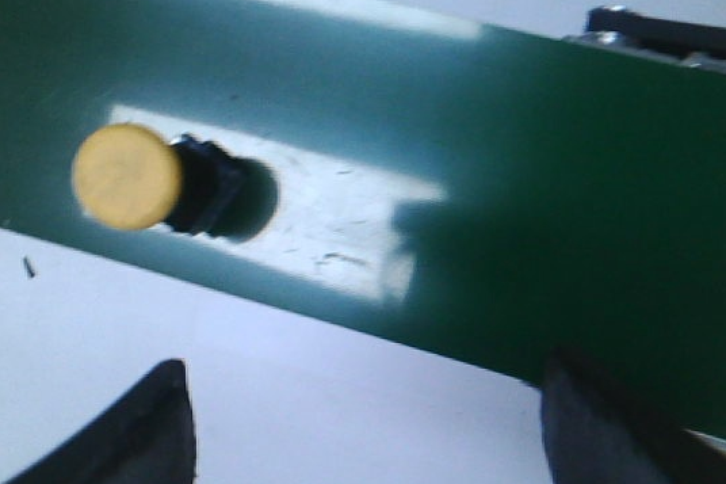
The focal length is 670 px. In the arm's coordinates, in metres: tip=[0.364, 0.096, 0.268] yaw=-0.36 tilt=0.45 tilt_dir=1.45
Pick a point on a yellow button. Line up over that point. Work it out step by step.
Yellow button: at (126, 174)
Going straight down, the gripper lands at: (421, 325)
Gap right in the image ≈ -0.095 m
Gap up in the image ≈ 0.059 m
Image right, in the arm's axes = (cos(yaw), sin(yaw)) = (cos(-0.36), sin(-0.36)) = (0.936, -0.352)
Image up, in the arm's axes = (-sin(yaw), cos(yaw)) = (0.352, 0.936)
Move = gap right * image right + gap up * image up = -0.095 * (0.936, -0.352) + 0.059 * (0.352, 0.936) = (-0.068, 0.089) m
Target = tip + move = (0.364, 0.096) + (-0.068, 0.089) = (0.296, 0.185) m
Length of the move = sqrt((-0.068)^2 + 0.089^2) = 0.112 m
Lined up before moving (within 0.02 m)? 0.112 >= 0.02, so no
